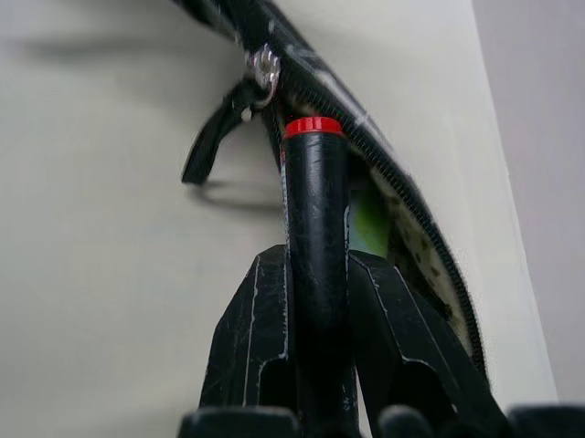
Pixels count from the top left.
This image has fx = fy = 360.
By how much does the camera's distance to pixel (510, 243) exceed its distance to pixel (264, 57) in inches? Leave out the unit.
6.8

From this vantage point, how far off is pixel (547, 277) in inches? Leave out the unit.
11.8

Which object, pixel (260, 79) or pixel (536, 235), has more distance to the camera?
pixel (536, 235)

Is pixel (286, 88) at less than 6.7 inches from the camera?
Yes.

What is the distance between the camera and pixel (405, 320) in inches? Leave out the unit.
2.6

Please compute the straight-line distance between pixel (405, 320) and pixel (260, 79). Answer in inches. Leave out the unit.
3.4

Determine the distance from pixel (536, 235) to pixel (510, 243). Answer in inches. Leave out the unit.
1.5

